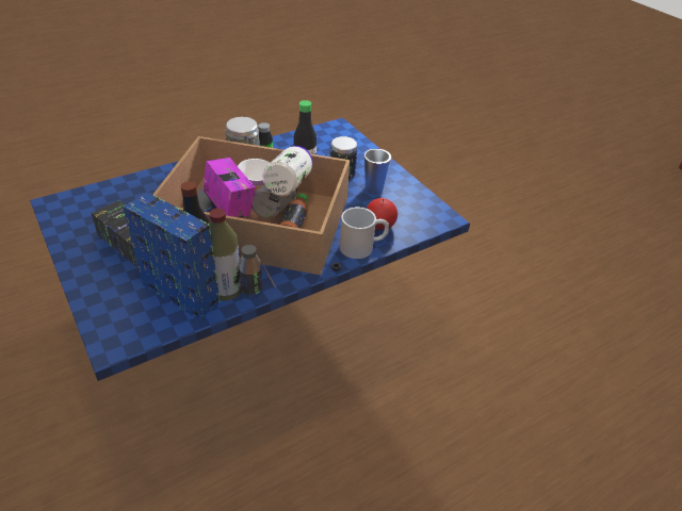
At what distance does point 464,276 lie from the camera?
231.3 centimetres

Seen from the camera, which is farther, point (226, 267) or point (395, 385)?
point (395, 385)

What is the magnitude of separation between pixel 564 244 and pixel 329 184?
1411 mm

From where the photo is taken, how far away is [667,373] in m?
2.000

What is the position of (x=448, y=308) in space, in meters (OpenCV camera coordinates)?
(0.403, 0.199, 2.178)

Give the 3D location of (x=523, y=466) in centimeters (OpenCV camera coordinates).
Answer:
(54.2, 62.7, 171.3)

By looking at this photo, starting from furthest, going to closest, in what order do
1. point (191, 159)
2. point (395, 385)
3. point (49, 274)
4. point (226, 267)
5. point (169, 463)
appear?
point (49, 274) > point (395, 385) > point (169, 463) > point (191, 159) > point (226, 267)

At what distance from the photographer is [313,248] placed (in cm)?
125.8

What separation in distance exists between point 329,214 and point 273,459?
0.820 meters

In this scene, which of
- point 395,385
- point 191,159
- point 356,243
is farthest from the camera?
point 395,385

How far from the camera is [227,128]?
4.898 feet

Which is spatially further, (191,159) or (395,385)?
(395,385)

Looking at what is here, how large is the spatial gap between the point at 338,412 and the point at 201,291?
0.833 metres

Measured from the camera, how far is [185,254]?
107.3 centimetres

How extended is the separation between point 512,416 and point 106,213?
1.345 m

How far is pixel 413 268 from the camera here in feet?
7.646

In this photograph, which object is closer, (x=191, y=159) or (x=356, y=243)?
(x=356, y=243)

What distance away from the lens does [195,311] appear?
3.862ft

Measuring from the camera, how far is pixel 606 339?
6.898ft

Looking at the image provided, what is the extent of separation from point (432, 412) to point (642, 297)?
1050mm

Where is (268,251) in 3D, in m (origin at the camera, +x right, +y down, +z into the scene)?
(-0.163, -0.008, 1.293)

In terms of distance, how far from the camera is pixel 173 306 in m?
1.215

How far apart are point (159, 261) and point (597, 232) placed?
2.066 m
